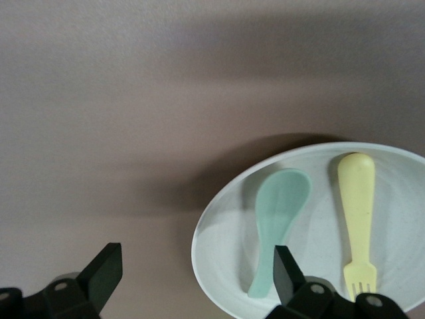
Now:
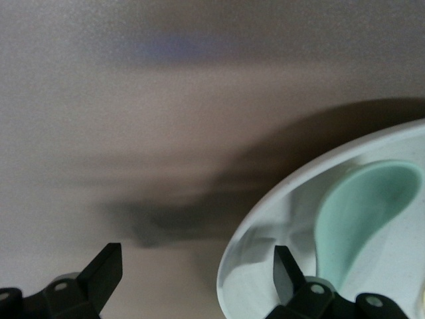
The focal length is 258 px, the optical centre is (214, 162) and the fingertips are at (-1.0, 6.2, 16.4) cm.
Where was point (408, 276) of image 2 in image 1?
[330, 256]
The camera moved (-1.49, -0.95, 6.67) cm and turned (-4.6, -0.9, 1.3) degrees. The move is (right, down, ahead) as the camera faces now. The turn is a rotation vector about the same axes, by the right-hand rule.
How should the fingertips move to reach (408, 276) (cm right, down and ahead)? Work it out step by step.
In image 1: (330, 256)
Lens distortion: small
Without the rotation = (330, 256) rotated by (4.6, 0.9, -1.3) degrees = (334, 231)
Shift in x = 334 - 408 = -74 px
Pixels from centre = 334 - 214 = 120 px
Depth = (focal length * move right - pixels from centre * move ahead) / shift = (258 * (-1.49) - 120 * 6.67) / (-74) = (-384.42 - 800.4) / (-74) = -1184.82 / (-74) = 16.0 cm
Right of the camera = (x - centre x) * depth / focal length = (408 - 214) * 16.0 / 258 = 12.0 cm
Down from the camera = (y - centre y) * depth / focal length = (276 - 162) * 16.0 / 258 = 7.1 cm
Offset = (right, down, depth) - fingertips = (12.0, 7.1, 16.0) - (-1.0, 6.2, 16.4) = (13.0, 0.9, -0.4) cm
Between the fingers? no
